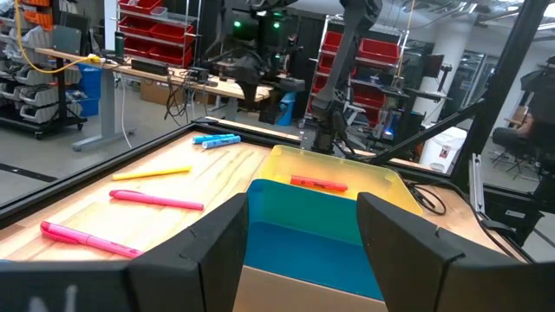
remaining TCP advance to the pink marker seen at (56, 232)?

~173 millimeters

What's the sideways correction so the jaws line up with the pink marker seen at (56, 232)?

left 267 millimeters

up/down in my cam frame to face the pink marker seen at (56, 232)

down

